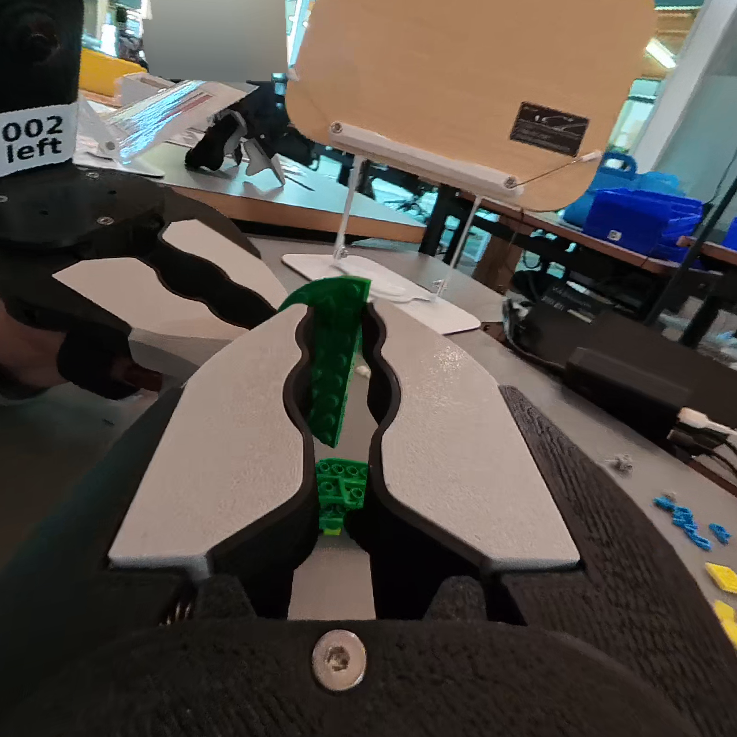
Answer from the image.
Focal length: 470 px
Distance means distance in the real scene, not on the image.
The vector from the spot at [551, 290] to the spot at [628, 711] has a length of 25.0 inches.
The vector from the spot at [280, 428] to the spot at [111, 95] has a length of 64.6 inches.
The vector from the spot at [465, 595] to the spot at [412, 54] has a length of 21.7 inches.
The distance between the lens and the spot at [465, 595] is 2.4 inches.
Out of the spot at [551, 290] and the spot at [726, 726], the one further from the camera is the spot at [551, 290].
